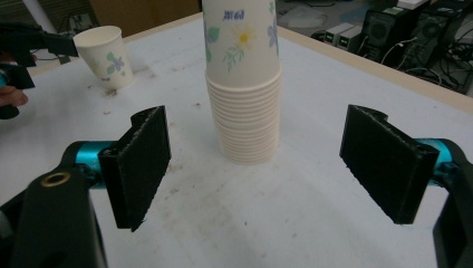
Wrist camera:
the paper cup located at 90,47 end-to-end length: 99 millimetres
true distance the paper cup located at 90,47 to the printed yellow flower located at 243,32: 274 millimetres
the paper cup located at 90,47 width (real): 58 millimetres
